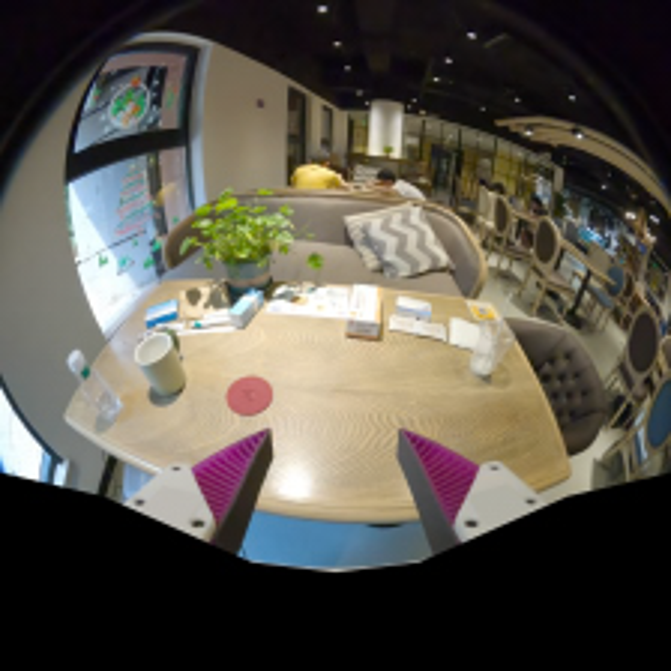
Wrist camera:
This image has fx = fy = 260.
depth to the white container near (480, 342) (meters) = 0.49
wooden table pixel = (331, 405)
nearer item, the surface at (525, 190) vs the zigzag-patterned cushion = zigzag-patterned cushion
